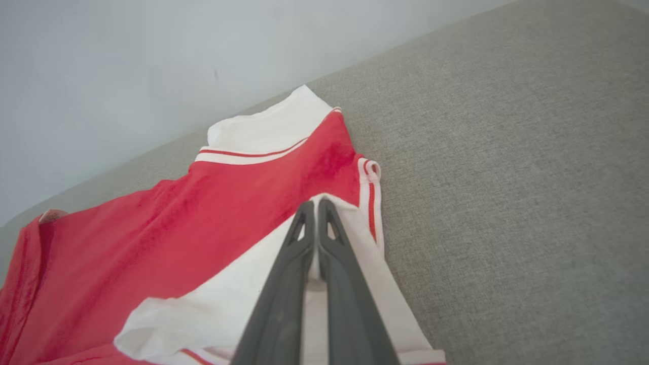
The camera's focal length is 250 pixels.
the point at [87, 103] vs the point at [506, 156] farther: the point at [87, 103]
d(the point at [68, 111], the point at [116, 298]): 45.8 centimeters
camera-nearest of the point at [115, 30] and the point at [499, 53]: the point at [499, 53]
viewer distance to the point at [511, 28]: 23.1 centimeters
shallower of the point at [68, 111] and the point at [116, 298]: the point at [116, 298]
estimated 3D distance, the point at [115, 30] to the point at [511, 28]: 51.2 centimeters
